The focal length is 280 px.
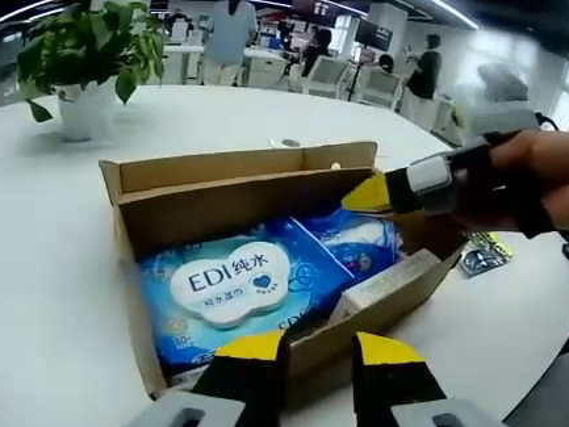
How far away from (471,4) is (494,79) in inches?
198.87

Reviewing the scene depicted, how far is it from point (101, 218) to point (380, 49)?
3784 mm

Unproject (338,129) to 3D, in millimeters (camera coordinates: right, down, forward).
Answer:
(150, -240, 755)

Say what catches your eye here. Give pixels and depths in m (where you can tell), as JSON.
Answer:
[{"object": "potted plant", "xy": [92, 61]}, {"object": "large white round table", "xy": [7, 259]}, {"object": "shoe box", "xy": [270, 259], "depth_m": 0.255}]

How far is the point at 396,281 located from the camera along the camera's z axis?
209 millimetres

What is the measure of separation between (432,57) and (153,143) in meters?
3.330

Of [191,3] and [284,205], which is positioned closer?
[284,205]

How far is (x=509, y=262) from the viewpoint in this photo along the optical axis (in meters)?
0.360

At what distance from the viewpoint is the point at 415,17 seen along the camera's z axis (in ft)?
13.860

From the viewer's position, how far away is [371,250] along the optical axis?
0.899ft

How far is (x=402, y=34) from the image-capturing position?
4.559 meters

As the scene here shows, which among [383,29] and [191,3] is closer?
[383,29]

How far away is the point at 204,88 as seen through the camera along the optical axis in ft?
3.043

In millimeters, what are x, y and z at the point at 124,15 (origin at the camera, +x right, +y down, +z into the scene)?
(-305, -345, 339)

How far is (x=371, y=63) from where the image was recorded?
3168 mm

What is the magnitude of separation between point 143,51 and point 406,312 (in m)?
0.656

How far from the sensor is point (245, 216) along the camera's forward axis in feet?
0.896

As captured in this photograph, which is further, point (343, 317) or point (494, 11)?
point (494, 11)
